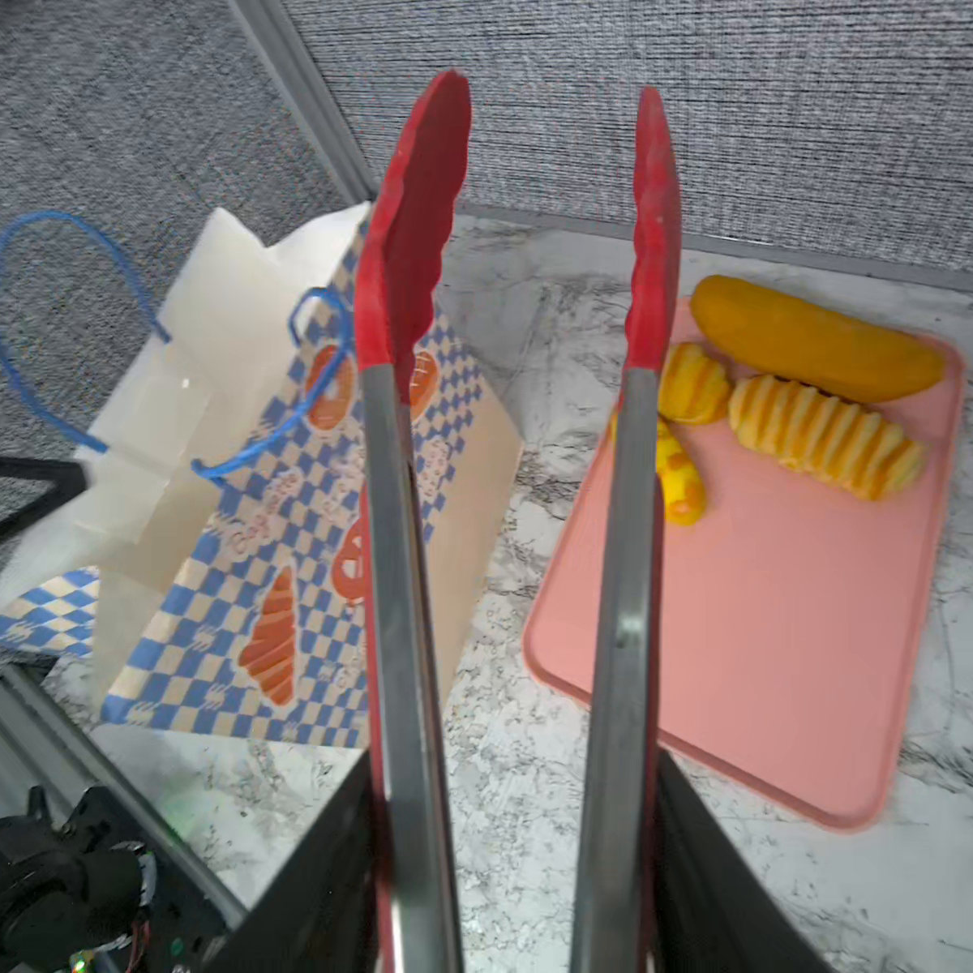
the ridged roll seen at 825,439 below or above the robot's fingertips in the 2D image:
above
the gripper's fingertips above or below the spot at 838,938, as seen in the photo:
above
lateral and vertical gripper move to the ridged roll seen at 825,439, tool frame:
25 cm right / 9 cm down
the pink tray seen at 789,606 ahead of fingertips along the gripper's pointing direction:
27 cm
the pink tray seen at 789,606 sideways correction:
21 cm right
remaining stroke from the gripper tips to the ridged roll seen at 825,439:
33 cm
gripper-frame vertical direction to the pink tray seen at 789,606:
down
